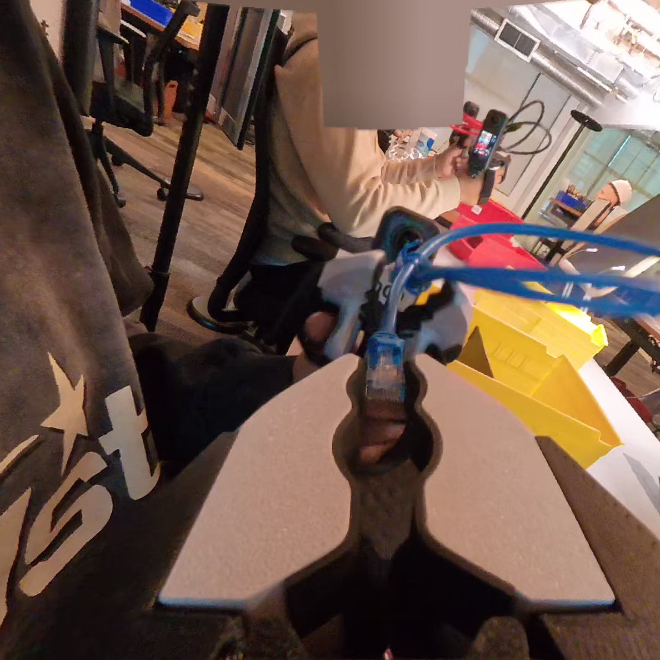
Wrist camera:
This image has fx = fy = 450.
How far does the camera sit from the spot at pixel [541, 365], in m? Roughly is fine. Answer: Around 0.62 m
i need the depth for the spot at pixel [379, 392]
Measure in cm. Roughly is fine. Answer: Around 13 cm
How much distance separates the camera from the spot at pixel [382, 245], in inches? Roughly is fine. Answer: Around 13 in
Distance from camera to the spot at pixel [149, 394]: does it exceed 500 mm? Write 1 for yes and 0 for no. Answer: 0
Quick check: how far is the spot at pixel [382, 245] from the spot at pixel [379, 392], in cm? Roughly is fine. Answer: Around 20 cm
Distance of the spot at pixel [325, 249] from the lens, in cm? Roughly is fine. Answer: Around 102 cm
